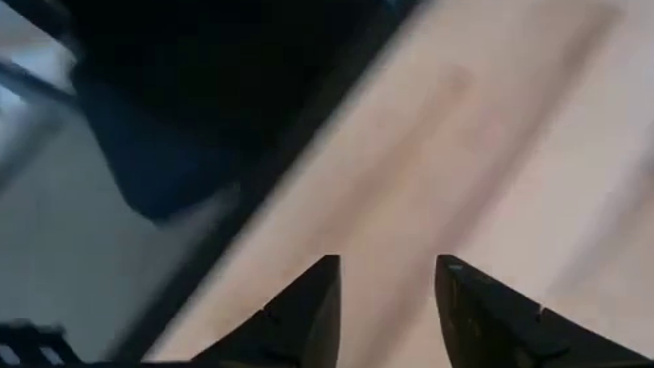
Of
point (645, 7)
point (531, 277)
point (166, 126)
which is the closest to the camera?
point (531, 277)

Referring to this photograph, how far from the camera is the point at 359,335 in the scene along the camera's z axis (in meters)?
0.19

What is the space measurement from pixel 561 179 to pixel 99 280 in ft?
0.80

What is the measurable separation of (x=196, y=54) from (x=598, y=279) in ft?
0.83

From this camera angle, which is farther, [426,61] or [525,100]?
[426,61]

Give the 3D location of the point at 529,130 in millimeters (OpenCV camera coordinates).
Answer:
(96, -25, 197)

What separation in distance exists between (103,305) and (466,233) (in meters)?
0.19

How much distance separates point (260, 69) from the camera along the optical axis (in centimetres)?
25.7

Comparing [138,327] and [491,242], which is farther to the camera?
[138,327]

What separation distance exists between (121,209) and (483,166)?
0.657ft

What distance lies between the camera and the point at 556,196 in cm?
18.3

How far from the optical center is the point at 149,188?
0.819ft

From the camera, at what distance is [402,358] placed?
178 mm

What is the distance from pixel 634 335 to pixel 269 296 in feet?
0.51

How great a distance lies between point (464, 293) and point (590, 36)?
0.614 ft

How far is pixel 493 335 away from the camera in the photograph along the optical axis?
69 mm

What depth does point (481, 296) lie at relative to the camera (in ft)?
0.25

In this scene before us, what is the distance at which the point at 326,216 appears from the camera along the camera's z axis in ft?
0.70

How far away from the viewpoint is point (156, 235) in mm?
238

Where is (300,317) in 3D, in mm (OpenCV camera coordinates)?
(-4, 22, 71)

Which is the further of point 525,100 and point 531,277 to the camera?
point 525,100

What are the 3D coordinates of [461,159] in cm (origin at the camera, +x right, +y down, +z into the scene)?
(6.5, -1.2, 20.2)

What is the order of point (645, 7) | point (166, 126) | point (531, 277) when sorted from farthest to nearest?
point (166, 126) > point (645, 7) > point (531, 277)
